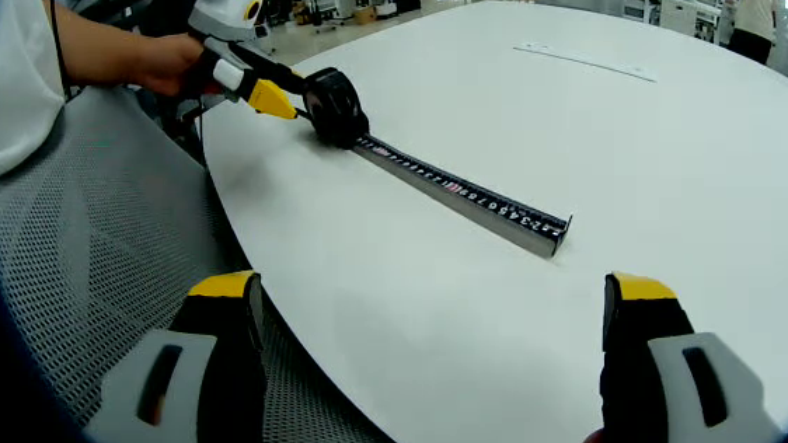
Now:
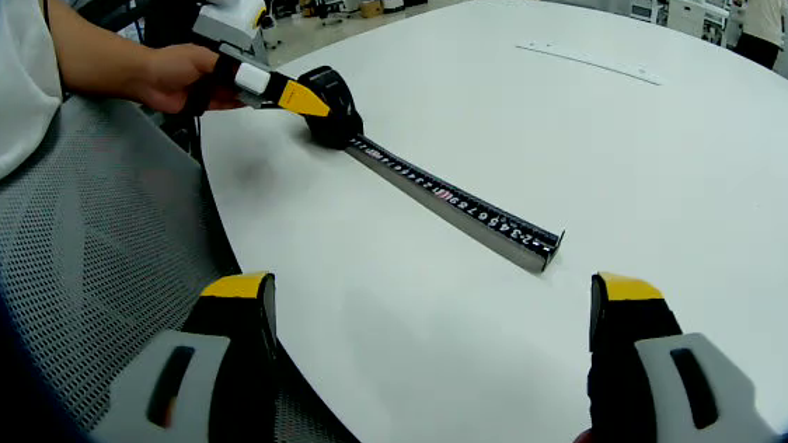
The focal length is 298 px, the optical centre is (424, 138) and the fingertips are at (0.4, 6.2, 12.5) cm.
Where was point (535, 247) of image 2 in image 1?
[544, 233]
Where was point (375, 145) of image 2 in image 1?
[382, 143]
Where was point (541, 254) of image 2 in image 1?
[551, 238]
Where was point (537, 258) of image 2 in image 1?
[547, 243]
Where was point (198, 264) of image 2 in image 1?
[204, 263]
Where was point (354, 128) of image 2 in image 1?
[360, 127]
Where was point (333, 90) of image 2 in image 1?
[340, 90]
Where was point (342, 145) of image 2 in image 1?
[349, 144]
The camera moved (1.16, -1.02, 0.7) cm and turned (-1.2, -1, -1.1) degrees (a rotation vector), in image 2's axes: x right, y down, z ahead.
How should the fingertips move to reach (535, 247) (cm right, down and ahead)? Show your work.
Same point in image 1: (544, 233)
Lens distortion: too large to triangulate
Estimated depth ~ 18.4 cm
Right of the camera ~ 7.5 cm
Down from the camera ~ 7.4 cm
From the fingertips = (right, down, depth) - fingertips = (7.5, 7.4, 18.4) - (0.4, 6.2, 12.5) = (7.1, 1.2, 5.9) cm
Between the fingers? no
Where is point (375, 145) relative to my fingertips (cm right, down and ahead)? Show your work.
Same point in image 1: (382, 143)
Lens distortion: small
Corrected for the turn = (382, 143) rotated by (1.2, 1, 1.1) degrees = (387, 136)
Parallax in x = 387 - 375 = 12 px
Pixels from centre = 387 - 424 = -37 px
Depth = (focal length * move right - pixels from centre * move ahead) / parallax = (298 * 1.16 - (-37) * 0.7) / 12 = (345.68 - (-25.9)) / 12 = 371.58 / 12 = 31.0 cm
Right of the camera = (x - centre x) * depth / focal length = (375 - 424) * 31.0 / 298 = -5.1 cm
Down from the camera = (y - centre y) * depth / focal length = (145 - 138) * 31.0 / 298 = 0.7 cm
From the fingertips = (right, down, depth) - fingertips = (-5.1, 0.7, 31.0) - (0.4, 6.2, 12.5) = (-5.5, -5.5, 18.5) cm
Between the fingers? no
